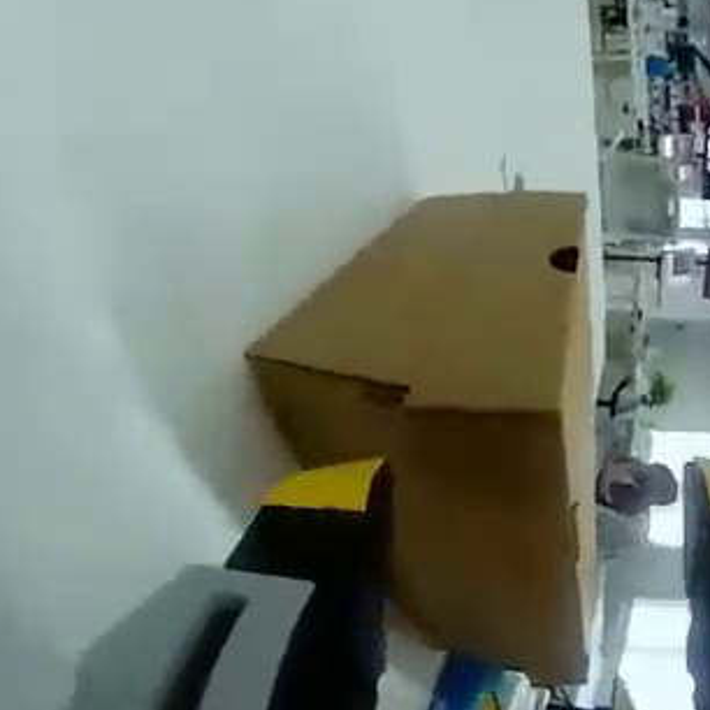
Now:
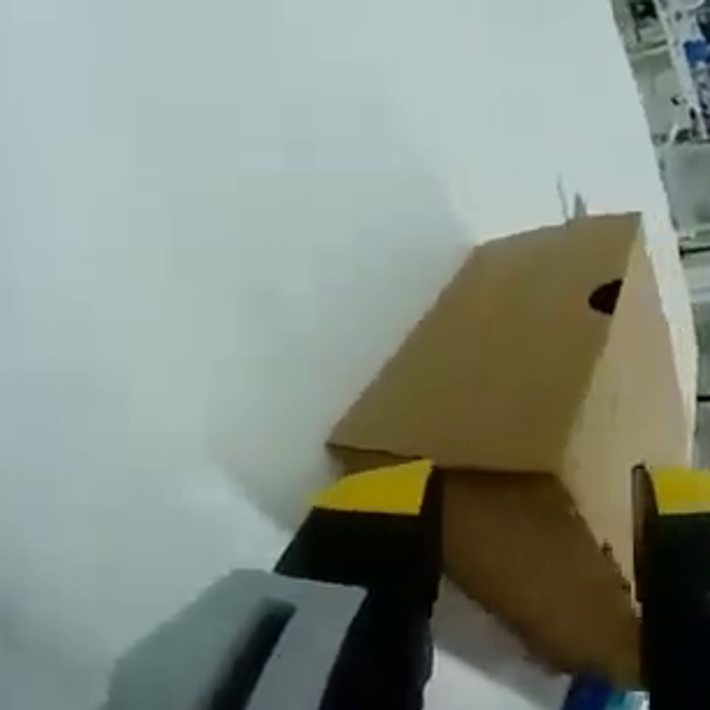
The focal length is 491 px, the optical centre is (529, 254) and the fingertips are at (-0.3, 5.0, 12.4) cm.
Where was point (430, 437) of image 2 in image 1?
[362, 361]
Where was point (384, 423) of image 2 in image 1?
[308, 342]
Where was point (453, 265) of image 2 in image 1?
[392, 213]
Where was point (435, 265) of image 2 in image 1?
[374, 211]
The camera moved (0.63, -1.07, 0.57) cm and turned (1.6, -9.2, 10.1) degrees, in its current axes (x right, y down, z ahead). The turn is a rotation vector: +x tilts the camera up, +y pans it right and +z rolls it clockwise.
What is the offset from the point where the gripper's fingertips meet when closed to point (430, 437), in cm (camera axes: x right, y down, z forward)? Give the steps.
Same point in image 1: (362, 361)
Lens distortion: small
Without the rotation = (362, 361) rotated by (-1.6, 9.2, -10.1) degrees = (466, 391)
Parallax in y = 391 - 437 = -46 px
Pixels from centre = 391 - 254 = 137 px
Depth = (focal length * move down - pixels from centre * move ahead) / parallax = (491 * (-1.07) - 137 * 0.57) / (-46) = (-525.37 - 78.09) / (-46) = -603.46 / (-46) = 13.1 cm
Right of the camera: about -2.8 cm
Down from the camera: about 5.2 cm
From the fingertips = (right, down, depth) - fingertips = (-2.8, 5.2, 13.1) - (-0.3, 5.0, 12.4) = (-2.5, 0.2, 0.7) cm
Would closing now pinch that exact spot? maybe
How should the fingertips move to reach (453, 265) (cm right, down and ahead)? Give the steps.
Same point in image 1: (392, 213)
Lens distortion: small
Without the rotation = (392, 213) rotated by (-1.6, 9.2, -10.1) degrees = (470, 245)
Parallax in y = 245 - 265 = -20 px
Pixels from centre = 245 - 254 = -9 px
Depth = (focal length * move down - pixels from centre * move ahead) / parallax = (491 * (-1.07) - (-9) * 0.57) / (-20) = (-525.37 - (-5.13)) / (-20) = -520.24 / (-20) = 26.0 cm
Right of the camera = (x - centre x) * depth / focal length = (453 - 529) * 26.0 / 491 = -4.0 cm
Down from the camera = (y - centre y) * depth / focal length = (265 - 254) * 26.0 / 491 = 0.6 cm
From the fingertips = (right, down, depth) - fingertips = (-4.0, 0.6, 26.0) - (-0.3, 5.0, 12.4) = (-3.7, -4.4, 13.6) cm
Would closing now pinch that exact spot? no
